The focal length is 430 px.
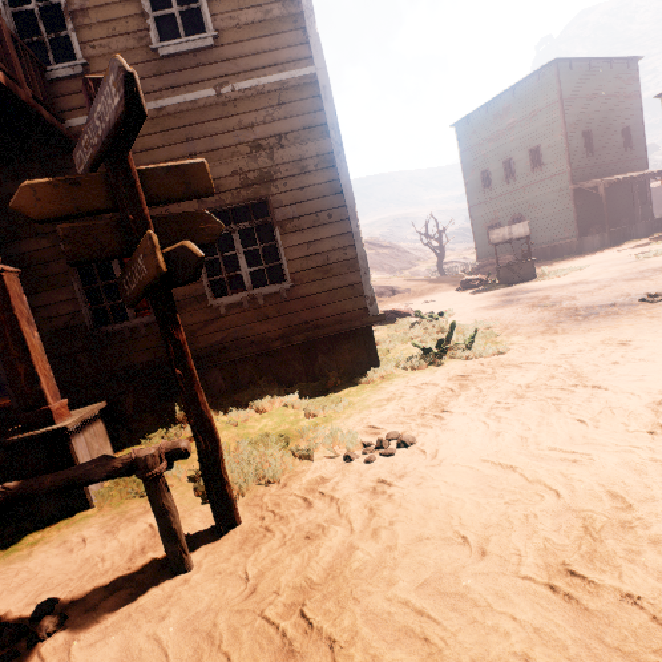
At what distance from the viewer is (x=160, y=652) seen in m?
2.13

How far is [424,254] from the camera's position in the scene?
61849mm

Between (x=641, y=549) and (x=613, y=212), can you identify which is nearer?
(x=641, y=549)

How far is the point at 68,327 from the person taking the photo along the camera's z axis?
677cm

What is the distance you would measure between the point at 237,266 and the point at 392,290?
10.5 meters

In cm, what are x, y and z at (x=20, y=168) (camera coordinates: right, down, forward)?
(-480, -249, 655)

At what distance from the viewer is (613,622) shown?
182cm

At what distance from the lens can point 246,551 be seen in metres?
2.93

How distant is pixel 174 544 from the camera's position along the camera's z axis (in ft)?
9.05

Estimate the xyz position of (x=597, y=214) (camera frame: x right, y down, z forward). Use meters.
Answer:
(16.66, -7.15, 28.49)

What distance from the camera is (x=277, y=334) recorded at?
23.8 feet

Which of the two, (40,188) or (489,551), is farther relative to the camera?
(40,188)

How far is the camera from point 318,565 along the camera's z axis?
2.58 m

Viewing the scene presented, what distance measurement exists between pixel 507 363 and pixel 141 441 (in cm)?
524

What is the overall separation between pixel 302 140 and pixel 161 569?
253 inches

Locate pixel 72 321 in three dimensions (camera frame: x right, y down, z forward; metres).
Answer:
(-4.24, -0.15, 6.77)

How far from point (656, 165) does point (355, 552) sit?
9569 cm

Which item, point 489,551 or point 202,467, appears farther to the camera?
point 202,467

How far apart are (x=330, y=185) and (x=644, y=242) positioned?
890 inches

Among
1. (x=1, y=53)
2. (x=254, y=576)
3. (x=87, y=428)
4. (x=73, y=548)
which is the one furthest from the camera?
(x=1, y=53)

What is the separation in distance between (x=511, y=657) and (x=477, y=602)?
346mm

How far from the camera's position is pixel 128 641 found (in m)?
2.26

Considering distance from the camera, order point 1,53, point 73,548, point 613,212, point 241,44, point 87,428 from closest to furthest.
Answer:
point 73,548, point 87,428, point 1,53, point 241,44, point 613,212
